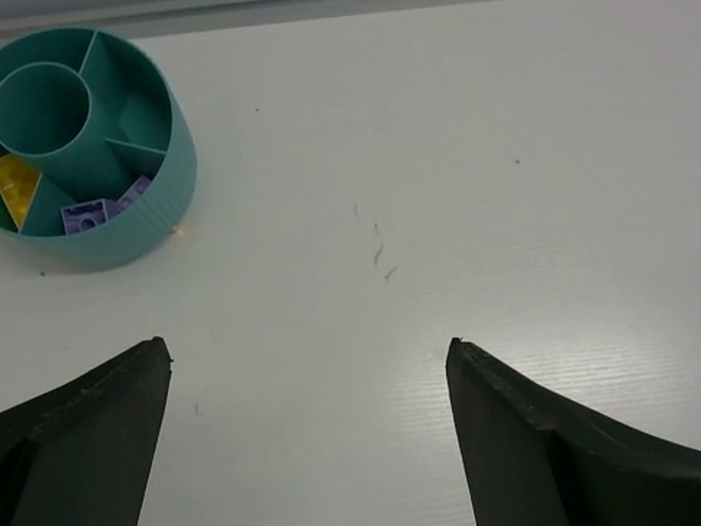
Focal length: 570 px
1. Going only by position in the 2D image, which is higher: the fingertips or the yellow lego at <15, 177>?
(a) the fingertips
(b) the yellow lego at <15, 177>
(b) the yellow lego at <15, 177>
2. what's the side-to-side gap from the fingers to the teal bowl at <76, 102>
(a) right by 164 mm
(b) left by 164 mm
(b) left by 164 mm
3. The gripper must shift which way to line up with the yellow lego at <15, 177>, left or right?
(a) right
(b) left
(b) left
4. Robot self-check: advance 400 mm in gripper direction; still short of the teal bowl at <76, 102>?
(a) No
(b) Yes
(a) No
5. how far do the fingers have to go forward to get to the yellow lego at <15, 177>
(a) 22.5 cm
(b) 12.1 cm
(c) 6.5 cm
(a) 22.5 cm
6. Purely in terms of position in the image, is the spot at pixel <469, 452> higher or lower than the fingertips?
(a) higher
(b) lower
(b) lower
